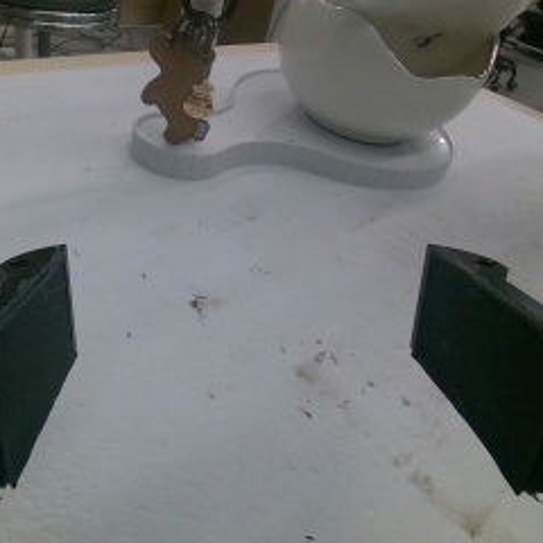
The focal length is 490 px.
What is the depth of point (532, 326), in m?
0.074
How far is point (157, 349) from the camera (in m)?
0.182
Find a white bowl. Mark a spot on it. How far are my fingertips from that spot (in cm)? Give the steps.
Where the fingertips would meet: pixel (243, 304), depth: about 11.4 cm
White bowl: pixel (378, 105), depth: about 29.6 cm
Ahead = object depth - fingertip depth = 29.6 - 11.4 = 18.2 cm
Right of the fingertips: about 9.7 cm
Down from the fingertips: about -10.8 cm
Straight-line distance = sqrt(ahead^2 + right^2 + down^2) = sqrt(18.2^2 + 9.7^2 + (-10.8)^2) = 23.3 cm
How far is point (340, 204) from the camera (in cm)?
28.9
